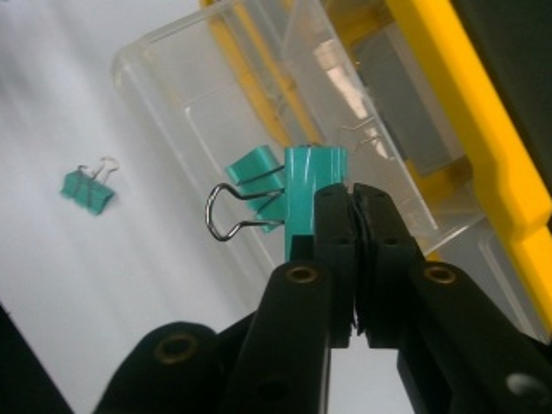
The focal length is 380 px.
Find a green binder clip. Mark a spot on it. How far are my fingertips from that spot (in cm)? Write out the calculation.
Where the fingertips would meet: at (348, 229), depth ≈ 11.2 cm
Green binder clip: at (83, 187), depth ≈ 37.0 cm
Forward = object depth - fingertip depth = 37.0 - 11.2 = 25.8 cm
Right of the fingertips ≈ -24.2 cm
Down from the fingertips ≈ -2.6 cm
Distance = √(forward² + right² + down²) = √(25.8² + (-24.2)² + (-2.6)²) = 35.5 cm
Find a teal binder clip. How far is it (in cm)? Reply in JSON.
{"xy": [314, 168], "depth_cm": 12.2}
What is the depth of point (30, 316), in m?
0.369
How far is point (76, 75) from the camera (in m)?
0.383
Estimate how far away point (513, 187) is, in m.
0.131
